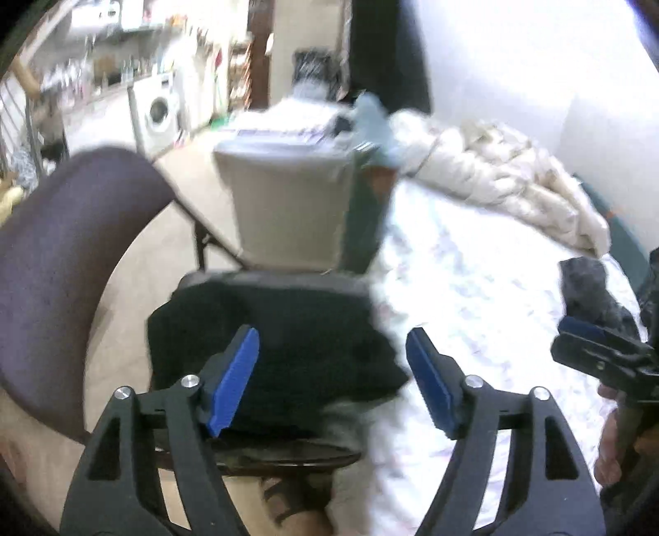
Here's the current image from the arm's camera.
**Question:** Check whether the distance from the camera to the spot at pixel column 181, row 153 exceeds 400 centimetres.
**Answer:** No.

**Question:** How far would I have to move to get from the chair seat near column 287, row 455 to the spot near column 279, row 342 in a straight line?
**Answer:** Best guess: 14.4 centimetres.

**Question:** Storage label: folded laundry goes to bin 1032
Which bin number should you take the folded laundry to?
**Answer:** The folded laundry should go to bin 1032.

**Question:** Tell me the distance from the viewpoint to the spot at pixel column 183, row 82.
**Answer:** It's roughly 176.0 centimetres from the lens.

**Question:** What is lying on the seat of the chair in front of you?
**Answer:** A black piece of cloth

**Question:** How far does the camera sit from the spot near column 279, row 342?
**Answer:** Close to 25.2 centimetres.

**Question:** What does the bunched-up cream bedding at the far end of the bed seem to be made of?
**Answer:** It seems to be made of soft, padded fabric.

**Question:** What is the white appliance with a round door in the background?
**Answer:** A washing machine

